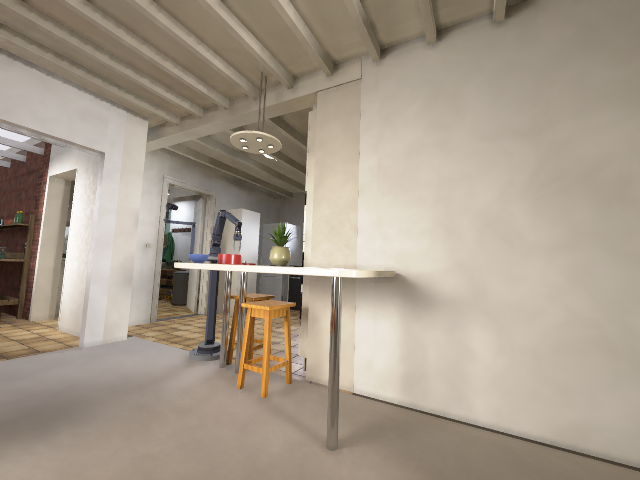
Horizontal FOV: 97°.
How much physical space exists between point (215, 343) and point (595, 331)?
2948mm

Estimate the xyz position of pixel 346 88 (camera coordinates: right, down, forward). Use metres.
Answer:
(0.226, -1.294, 2.426)

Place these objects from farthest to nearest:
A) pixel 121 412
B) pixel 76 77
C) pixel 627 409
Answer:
1. pixel 76 77
2. pixel 121 412
3. pixel 627 409

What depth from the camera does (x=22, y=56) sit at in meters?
2.54

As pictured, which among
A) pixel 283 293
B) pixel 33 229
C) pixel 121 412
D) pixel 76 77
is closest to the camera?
pixel 121 412

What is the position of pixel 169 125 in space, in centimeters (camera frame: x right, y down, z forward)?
(-190.7, -145.1, 359.9)

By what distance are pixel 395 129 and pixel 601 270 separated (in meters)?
1.53

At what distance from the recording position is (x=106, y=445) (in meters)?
1.42

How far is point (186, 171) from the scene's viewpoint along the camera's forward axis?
15.731ft

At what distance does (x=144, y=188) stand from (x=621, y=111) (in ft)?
16.36

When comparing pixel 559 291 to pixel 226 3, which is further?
pixel 226 3

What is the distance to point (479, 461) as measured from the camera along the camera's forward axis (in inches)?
55.23

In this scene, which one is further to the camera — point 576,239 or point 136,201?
point 136,201

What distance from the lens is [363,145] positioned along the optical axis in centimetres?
229.2

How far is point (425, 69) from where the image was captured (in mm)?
2113

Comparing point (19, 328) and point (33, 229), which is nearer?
point (19, 328)

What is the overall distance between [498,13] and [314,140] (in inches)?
62.03

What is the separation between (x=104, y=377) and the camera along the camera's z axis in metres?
2.23

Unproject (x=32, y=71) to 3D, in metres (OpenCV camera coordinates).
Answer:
(-2.651, -1.554, 2.619)

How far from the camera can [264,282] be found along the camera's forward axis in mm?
6222

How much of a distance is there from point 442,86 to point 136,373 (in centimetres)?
325.5

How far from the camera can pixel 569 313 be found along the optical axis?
1.58 meters

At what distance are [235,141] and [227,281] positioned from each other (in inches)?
49.38
